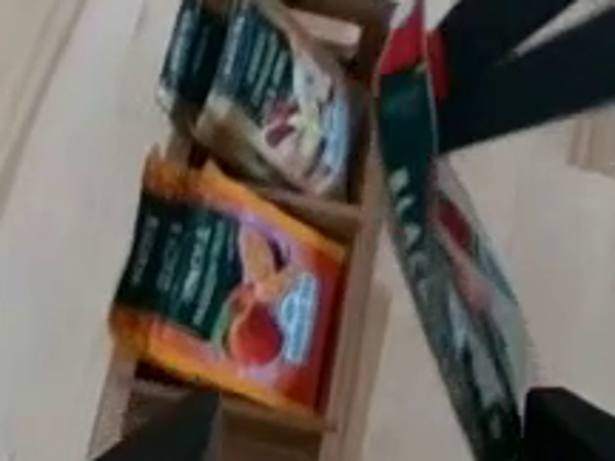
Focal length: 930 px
Measured from the camera, point (317,285) is 32cm away.
Point (317,322) has a depth from the camera of 32cm.
The distance from the camera to point (214,303) comes out to 29cm.
Point (72,274) is at a depth of 35cm.
Seen from the camera, point (118,163) lies at a depth of 37cm.
Point (226,52) is at a depth of 32cm.
The camera depth at point (328,331) is 32cm.
The distance of point (317,322) from point (226,52) is about 10cm.
